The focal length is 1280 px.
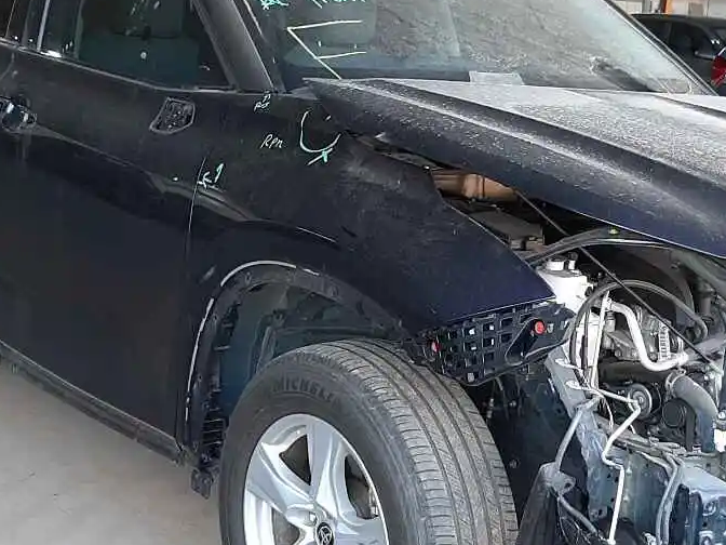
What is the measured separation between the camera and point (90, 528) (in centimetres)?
367

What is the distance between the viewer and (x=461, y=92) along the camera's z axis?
9.17ft

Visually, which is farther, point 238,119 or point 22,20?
point 22,20

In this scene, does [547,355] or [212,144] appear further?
[212,144]

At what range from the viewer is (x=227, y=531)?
2.90 m

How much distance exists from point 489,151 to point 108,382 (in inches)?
52.4

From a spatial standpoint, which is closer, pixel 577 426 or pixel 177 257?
pixel 577 426

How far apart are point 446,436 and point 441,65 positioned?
1.05m

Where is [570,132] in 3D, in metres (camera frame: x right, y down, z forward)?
(0.41, -0.27, 2.47)

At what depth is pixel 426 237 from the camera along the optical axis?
2.40m

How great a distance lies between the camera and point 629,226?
2112mm

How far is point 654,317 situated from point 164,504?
1.83 m

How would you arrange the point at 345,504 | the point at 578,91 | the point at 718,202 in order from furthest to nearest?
1. the point at 578,91
2. the point at 345,504
3. the point at 718,202

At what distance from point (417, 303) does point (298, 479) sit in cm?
59

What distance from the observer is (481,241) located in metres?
2.36

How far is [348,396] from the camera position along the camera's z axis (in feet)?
8.23

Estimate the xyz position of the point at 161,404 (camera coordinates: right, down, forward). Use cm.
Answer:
(-47, 31, 305)

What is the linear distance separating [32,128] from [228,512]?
1181 millimetres

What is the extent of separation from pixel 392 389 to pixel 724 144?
0.85 m

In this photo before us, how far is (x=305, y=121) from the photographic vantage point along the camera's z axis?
2730 millimetres

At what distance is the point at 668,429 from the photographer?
258 cm

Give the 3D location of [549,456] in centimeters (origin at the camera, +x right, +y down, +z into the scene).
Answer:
(36, 36, 246)

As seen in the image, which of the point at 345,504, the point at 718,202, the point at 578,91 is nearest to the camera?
the point at 718,202
